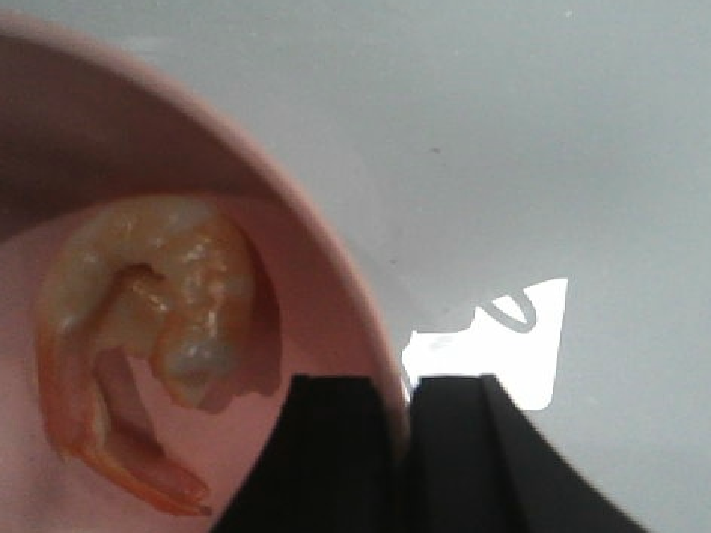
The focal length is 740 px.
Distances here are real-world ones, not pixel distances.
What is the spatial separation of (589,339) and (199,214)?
9.3 centimetres

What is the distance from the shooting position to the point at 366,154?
0.532 ft

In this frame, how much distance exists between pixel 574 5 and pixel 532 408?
0.09 meters

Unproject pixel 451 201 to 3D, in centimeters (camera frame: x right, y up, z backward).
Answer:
(2.1, 1.5, -16.5)

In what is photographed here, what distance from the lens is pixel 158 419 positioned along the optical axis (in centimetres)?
16.4

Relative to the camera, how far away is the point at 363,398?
101 mm

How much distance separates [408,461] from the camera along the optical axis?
0.306 feet

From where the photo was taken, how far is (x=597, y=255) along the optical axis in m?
0.17

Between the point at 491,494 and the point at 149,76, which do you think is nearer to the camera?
the point at 491,494

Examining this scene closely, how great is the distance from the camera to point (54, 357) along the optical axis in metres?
0.16

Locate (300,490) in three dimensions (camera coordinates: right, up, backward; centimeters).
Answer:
(-0.6, -2.5, -8.4)

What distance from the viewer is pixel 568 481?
3.23 inches

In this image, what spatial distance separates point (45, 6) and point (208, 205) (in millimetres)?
54

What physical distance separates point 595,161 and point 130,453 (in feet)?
0.39

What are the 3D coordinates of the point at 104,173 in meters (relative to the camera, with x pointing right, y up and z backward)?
(-0.050, 0.018, -0.148)

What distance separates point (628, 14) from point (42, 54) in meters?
0.12

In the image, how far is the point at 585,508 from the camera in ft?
0.25

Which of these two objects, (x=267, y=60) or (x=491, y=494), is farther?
(x=267, y=60)

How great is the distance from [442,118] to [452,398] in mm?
78

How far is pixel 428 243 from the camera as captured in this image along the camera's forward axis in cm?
16.7

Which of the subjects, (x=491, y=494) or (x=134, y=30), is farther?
(x=134, y=30)
